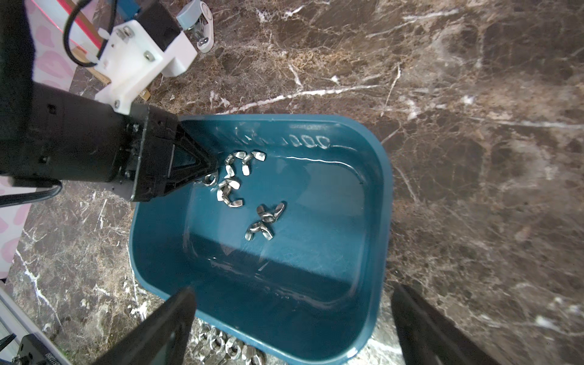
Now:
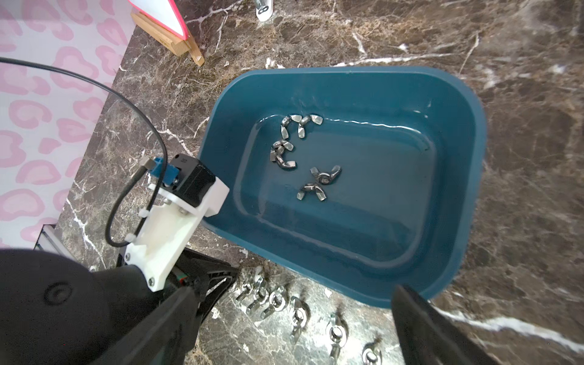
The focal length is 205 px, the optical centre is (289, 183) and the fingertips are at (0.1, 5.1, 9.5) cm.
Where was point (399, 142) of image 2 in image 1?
[337, 176]
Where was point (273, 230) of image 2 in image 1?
[224, 274]
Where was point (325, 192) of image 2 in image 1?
[272, 230]
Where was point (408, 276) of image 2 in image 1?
[351, 315]
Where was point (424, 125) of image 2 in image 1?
[355, 160]
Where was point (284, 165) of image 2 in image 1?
[231, 205]
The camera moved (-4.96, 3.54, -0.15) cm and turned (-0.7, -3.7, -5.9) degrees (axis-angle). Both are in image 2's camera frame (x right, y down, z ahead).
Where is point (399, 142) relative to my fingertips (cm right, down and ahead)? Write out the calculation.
Same point in image 1: (337, 176)
Lens distortion: small
Corrected for the turn = (337, 176) rotated by (0.7, 3.7, 5.9) degrees = (352, 179)
Parallax in x = 352 - 399 = -47 px
Pixels from centre = 352 - 289 = 63 px
Depth = (focal length * move right - pixels from centre * move ahead) / parallax = (205 * (-4.96) - 63 * (-0.15)) / (-47) = (-1016.8 - (-9.45)) / (-47) = -1007.35 / (-47) = 21.4 cm
Right of the camera ≈ 11.5 cm
Down from the camera ≈ -4.0 cm
From the fingertips = (right, down, depth) - fingertips = (11.5, -4.0, 21.4) - (0.1, 5.1, 9.5) = (11.4, -9.1, 11.9) cm
Between the fingers? no
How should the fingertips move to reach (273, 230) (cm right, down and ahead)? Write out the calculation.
Same point in image 1: (224, 274)
Lens distortion: small
Corrected for the turn = (224, 274) rotated by (0.7, 3.7, 5.9) degrees = (230, 263)
Parallax in x = 230 - 273 = -43 px
Pixels from centre = 230 - 289 = -59 px
Depth = (focal length * move right - pixels from centre * move ahead) / parallax = (205 * (-4.96) - (-59) * (-0.15)) / (-43) = (-1016.8 - 8.85) / (-43) = -1025.65 / (-43) = 23.9 cm
Right of the camera ≈ -1.8 cm
Down from the camera ≈ 5.2 cm
From the fingertips = (right, down, depth) - fingertips = (-1.8, 5.2, 23.9) - (0.1, 5.1, 9.5) = (-1.9, 0.1, 14.4) cm
Between the fingers? no
